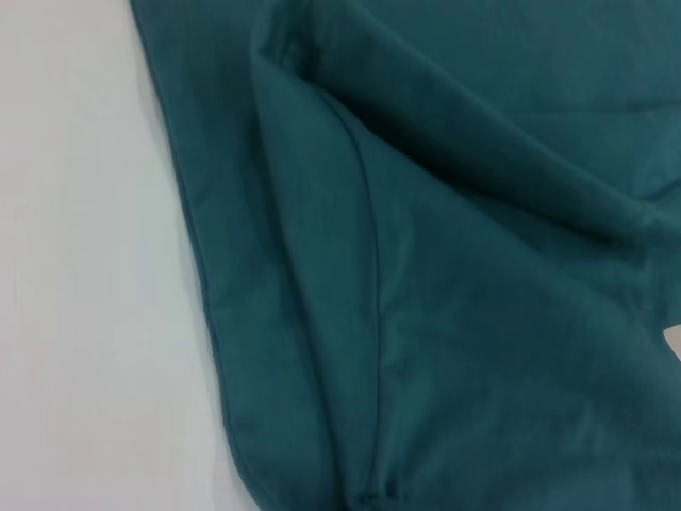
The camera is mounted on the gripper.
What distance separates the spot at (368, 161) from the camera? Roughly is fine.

Roughly 25 cm.

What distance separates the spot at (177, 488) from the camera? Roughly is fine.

Roughly 19 cm.

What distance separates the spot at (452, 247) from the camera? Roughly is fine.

Roughly 25 cm.

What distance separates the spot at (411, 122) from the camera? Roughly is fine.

Roughly 27 cm.

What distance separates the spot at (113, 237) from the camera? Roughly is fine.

Roughly 22 cm.

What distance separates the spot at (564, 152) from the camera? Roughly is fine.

Roughly 32 cm.

